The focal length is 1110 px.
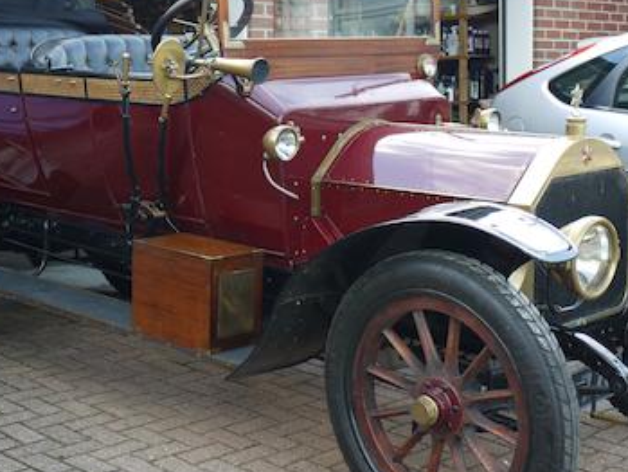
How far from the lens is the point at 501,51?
9.33 m

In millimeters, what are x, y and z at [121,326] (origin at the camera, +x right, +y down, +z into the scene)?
(-719, 339, 4125)

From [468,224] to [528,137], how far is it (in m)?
0.70

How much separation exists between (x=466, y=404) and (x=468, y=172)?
738mm

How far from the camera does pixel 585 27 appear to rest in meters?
9.56

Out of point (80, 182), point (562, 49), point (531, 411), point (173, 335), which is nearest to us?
point (531, 411)

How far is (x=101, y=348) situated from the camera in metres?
5.39

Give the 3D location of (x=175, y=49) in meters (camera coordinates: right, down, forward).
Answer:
(-0.50, -0.67, 3.99)

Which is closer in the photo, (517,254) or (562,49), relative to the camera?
(517,254)

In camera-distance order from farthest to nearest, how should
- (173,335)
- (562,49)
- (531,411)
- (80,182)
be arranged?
(562,49) → (80,182) → (173,335) → (531,411)

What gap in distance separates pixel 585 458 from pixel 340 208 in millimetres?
1256

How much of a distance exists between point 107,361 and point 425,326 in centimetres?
240

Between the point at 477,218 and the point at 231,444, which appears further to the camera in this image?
the point at 231,444

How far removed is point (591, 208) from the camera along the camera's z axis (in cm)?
360

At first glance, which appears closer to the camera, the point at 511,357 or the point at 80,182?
the point at 511,357

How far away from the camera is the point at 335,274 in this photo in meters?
3.59

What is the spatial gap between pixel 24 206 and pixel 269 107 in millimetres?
1893

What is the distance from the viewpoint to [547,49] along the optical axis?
9211 mm

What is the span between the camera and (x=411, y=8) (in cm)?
461

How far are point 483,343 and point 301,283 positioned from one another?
0.58 meters

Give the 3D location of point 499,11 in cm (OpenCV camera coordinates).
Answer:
(153, -185, 929)

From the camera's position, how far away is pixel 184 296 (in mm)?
3857

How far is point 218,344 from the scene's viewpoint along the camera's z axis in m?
3.80
